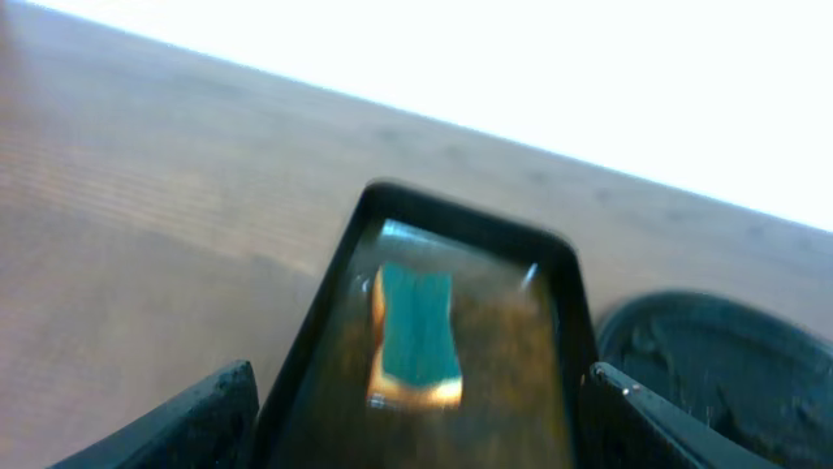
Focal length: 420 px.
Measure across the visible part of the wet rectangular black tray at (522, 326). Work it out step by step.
Physical size ≈ 19.9 cm
Opposite edges: (302, 325), (590, 325)
Size in pixels = 590 − 302 = 288 px
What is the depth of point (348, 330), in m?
0.28
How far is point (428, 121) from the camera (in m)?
0.56
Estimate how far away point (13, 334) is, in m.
0.23
